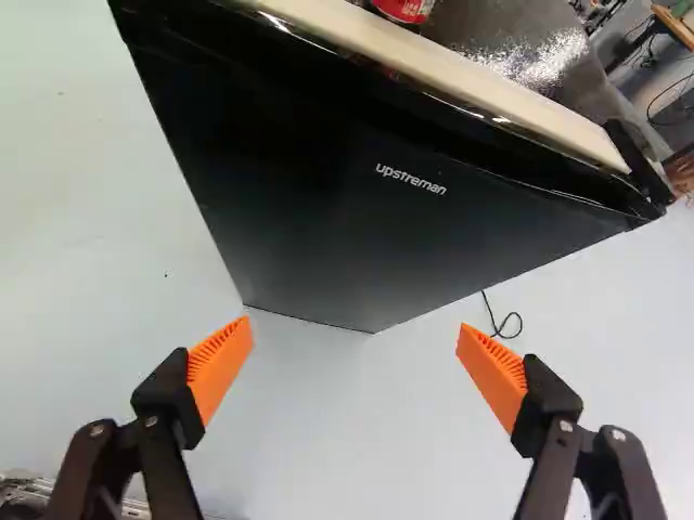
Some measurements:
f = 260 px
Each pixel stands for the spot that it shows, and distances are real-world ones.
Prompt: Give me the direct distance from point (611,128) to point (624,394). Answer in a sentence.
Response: Between point (611,128) and point (624,394), the distance is 62.1 inches.

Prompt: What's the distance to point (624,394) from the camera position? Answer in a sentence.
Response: From the lens, point (624,394) is about 47.4 inches away.

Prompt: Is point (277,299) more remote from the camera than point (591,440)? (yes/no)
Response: Yes

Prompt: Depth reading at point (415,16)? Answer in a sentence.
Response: Point (415,16) appears at a camera distance of 8.2 inches.

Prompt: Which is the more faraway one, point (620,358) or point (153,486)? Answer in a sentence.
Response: In terms of distance to the camera, between point (620,358) and point (153,486) the larger belongs to point (620,358).

